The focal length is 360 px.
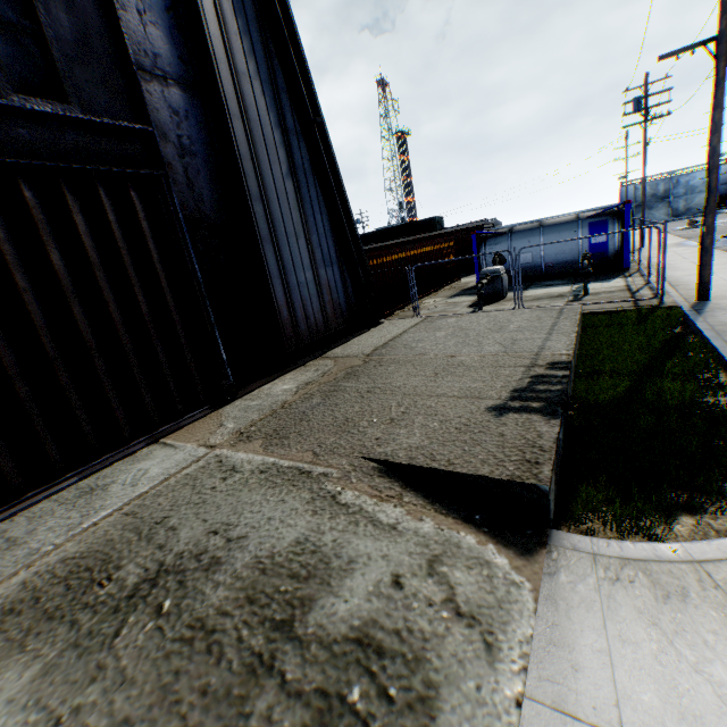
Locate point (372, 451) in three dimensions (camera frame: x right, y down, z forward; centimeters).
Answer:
(11, 110, 455)

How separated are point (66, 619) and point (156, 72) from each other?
8.28 m

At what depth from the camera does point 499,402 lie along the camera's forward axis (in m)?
5.18

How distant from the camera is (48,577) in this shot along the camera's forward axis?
3.45 metres

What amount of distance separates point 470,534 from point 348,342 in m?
7.86

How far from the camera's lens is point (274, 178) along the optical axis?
29.4ft

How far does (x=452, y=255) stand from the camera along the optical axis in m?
24.2

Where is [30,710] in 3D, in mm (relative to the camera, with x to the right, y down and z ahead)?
(-2108, 2195, 2299)

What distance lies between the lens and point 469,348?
797cm

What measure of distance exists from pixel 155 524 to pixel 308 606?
216 cm

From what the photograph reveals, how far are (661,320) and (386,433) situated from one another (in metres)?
8.40

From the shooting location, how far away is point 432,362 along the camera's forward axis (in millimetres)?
7477

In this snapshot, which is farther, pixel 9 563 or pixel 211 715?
pixel 9 563

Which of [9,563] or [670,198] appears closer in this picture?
[9,563]

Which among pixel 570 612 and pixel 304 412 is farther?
pixel 304 412

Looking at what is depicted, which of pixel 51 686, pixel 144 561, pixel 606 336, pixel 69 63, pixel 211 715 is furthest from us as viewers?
pixel 606 336

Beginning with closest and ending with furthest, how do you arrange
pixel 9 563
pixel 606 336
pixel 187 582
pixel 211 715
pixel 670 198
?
pixel 211 715
pixel 187 582
pixel 9 563
pixel 606 336
pixel 670 198

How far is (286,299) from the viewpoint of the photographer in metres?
9.30

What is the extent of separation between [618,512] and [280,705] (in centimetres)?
327

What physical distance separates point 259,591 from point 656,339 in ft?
29.6

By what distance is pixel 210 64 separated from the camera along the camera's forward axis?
7.30 meters

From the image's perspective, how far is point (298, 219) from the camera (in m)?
9.67

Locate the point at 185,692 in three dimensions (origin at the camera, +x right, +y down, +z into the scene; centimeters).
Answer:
(-113, 209, 231)
